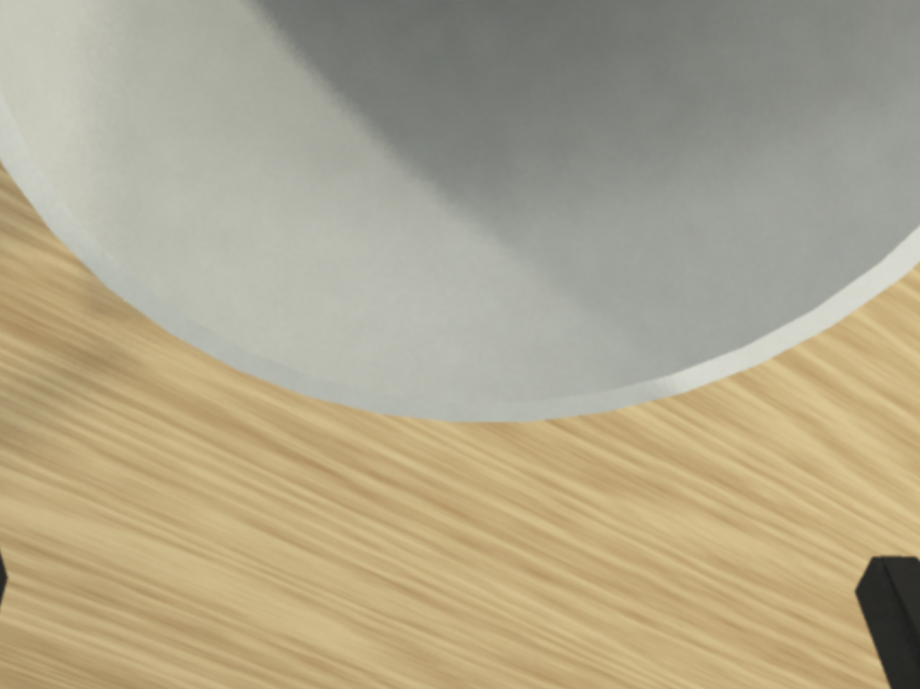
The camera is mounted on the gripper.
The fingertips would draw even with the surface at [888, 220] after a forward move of 1.2 cm.
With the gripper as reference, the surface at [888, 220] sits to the right.
